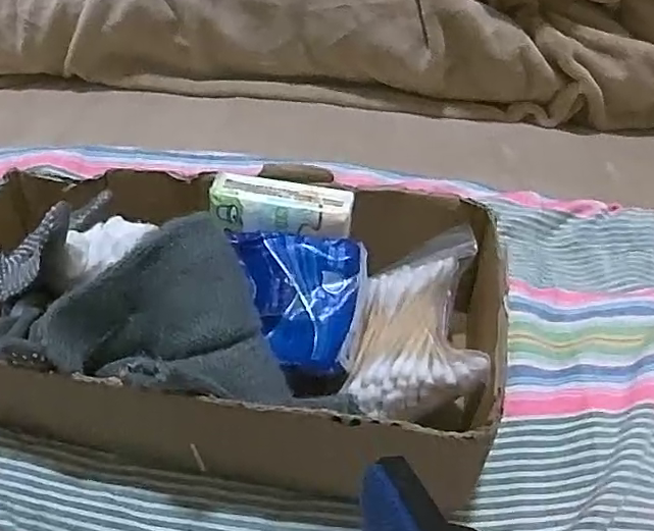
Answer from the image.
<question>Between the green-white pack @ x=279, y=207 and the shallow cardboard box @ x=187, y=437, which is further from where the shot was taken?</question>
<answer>The green-white pack</answer>
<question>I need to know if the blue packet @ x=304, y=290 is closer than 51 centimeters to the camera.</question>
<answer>Yep</answer>
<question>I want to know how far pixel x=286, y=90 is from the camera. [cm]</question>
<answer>~53.7 centimeters</answer>
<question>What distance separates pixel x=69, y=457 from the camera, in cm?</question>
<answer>~25.8 centimeters</answer>
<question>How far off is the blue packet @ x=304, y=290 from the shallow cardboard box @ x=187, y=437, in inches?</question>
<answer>~3.0 inches</answer>
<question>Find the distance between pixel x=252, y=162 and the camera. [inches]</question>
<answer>~16.0 inches</answer>
